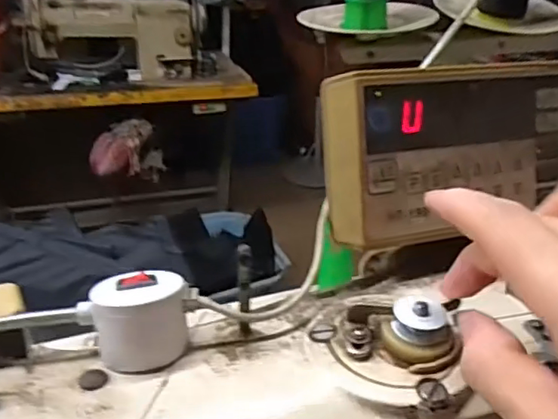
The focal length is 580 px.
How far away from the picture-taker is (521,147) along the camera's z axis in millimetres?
306

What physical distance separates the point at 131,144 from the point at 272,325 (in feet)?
4.457

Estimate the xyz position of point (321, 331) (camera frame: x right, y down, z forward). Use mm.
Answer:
(18, 51, 244)

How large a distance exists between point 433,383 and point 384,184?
102 millimetres

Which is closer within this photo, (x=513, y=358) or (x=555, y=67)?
(x=513, y=358)

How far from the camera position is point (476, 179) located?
30.0cm

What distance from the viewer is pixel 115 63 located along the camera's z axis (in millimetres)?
1627

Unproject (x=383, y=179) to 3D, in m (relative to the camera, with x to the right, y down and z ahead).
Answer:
(0.051, -0.015, 0.283)

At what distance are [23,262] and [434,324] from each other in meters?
0.712

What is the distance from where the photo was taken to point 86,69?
1569 mm

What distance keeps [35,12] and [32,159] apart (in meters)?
0.429

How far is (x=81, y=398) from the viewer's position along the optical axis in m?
0.211

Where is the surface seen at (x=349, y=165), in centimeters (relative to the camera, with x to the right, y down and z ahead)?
(3.4, -2.1, 27.8)

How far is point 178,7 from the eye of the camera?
1538 millimetres

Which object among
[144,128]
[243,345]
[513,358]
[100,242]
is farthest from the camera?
[144,128]

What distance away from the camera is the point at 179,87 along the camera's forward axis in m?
1.538

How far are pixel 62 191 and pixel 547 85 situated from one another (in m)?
1.650

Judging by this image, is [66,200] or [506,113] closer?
[506,113]

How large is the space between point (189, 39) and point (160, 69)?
11.4cm

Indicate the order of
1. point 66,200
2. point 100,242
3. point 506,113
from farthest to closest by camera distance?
point 66,200 > point 100,242 > point 506,113

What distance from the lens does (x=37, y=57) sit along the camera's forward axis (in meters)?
1.507

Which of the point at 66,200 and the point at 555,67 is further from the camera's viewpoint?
the point at 66,200

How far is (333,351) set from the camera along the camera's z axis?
0.231 metres
